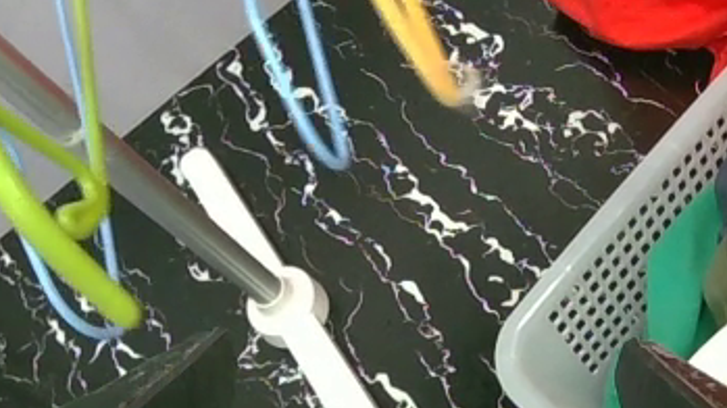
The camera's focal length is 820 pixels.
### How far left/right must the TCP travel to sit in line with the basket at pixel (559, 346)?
right: 7.5 centimetres

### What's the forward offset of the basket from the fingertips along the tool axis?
18.9 centimetres

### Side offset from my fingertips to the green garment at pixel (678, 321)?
right: 14.1 centimetres

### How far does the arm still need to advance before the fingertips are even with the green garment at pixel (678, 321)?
19.0 centimetres

